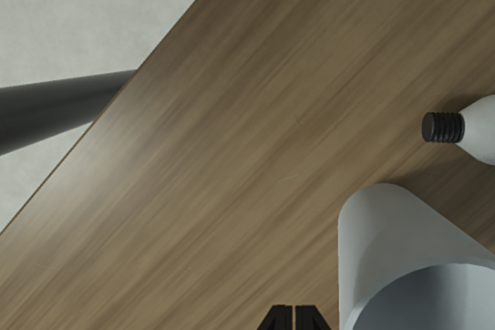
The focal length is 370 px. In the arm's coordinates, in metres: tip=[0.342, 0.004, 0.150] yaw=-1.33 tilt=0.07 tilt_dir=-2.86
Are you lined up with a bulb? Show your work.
Bulb: pixel (489, 128)
Going straight down, the gripper lands at: (292, 198)
Error right in the picture ~ 0.099 m
Error up in the picture ~ 0.051 m
Picture right, in the arm's axes = (cos(yaw), sin(yaw)) = (cos(-1.33), sin(-1.33)) = (0.238, -0.971)
Picture up, in the arm's axes = (-sin(yaw), cos(yaw)) = (0.971, 0.238)
Move = error right * picture right + error up * picture up = 0.099 * (0.238, -0.971) + 0.051 * (0.971, 0.238) = (0.073, -0.084) m
Target = tip + move = (0.342, 0.004) + (0.073, -0.084) = (0.415, -0.080) m
Distance to move = sqrt(0.073**2 + (-0.084)**2) = 0.111 m
Lined up (within 0.02 m)? 0.111 >= 0.02, so no
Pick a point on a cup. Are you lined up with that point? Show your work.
Cup: pixel (429, 295)
Going straight down, the gripper lands at: (292, 198)
Error right in the picture ~ 0.073 m
Error up in the picture ~ -0.041 m
Picture right, in the arm's axes = (cos(yaw), sin(yaw)) = (cos(-1.33), sin(-1.33)) = (0.238, -0.971)
Picture up, in the arm's axes = (-sin(yaw), cos(yaw)) = (0.971, 0.238)
Move = error right * picture right + error up * picture up = 0.073 * (0.238, -0.971) + (-0.041) * (0.971, 0.238) = (-0.022, -0.081) m
Target = tip + move = (0.342, 0.004) + (-0.022, -0.081) = (0.320, -0.077) m
Distance to move = sqrt((-0.022)**2 + (-0.081)**2) = 0.084 m
Lined up (within 0.02 m)? 0.084 >= 0.02, so no
